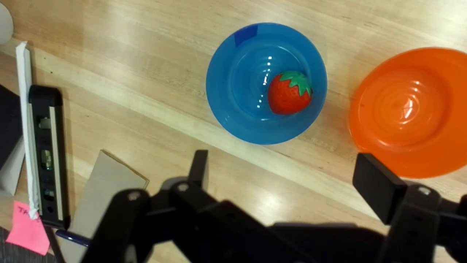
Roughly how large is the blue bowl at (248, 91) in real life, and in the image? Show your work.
Actual size ≈ 13.1 cm
Edge pixels: (266, 22), (266, 144)
Apparent size = 144 - 22 = 122 px
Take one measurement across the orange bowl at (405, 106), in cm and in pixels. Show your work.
Actual size ≈ 12.8 cm
Edge pixels: (407, 51), (407, 177)
Apparent size = 177 - 51 = 126 px
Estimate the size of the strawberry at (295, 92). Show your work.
Actual size ≈ 4.4 cm
Edge pixels: (267, 92), (312, 92)
Apparent size = 312 - 267 = 45 px
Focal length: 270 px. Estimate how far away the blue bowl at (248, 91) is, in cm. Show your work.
Depth = focal length · actual size / apparent size = 270 · 13.1 / 122 = 29.0 cm
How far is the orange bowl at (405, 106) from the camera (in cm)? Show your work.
Depth = focal length · actual size / apparent size = 270 · 12.8 / 126 = 27.4 cm
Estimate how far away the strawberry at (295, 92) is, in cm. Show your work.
Depth = focal length · actual size / apparent size = 270 · 4.4 / 45 = 26.4 cm
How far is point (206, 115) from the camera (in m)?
0.337
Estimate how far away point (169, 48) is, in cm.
32.4
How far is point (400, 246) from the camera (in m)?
0.075
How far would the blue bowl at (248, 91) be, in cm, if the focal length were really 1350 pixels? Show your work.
Depth = focal length · actual size / apparent size = 1350 · 13.1 / 122 = 145.0 cm
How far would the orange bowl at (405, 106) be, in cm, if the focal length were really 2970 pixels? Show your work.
Depth = focal length · actual size / apparent size = 2970 · 12.8 / 126 = 301.7 cm
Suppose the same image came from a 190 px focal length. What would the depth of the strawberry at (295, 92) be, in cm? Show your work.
Depth = focal length · actual size / apparent size = 190 · 4.4 / 45 = 18.6 cm
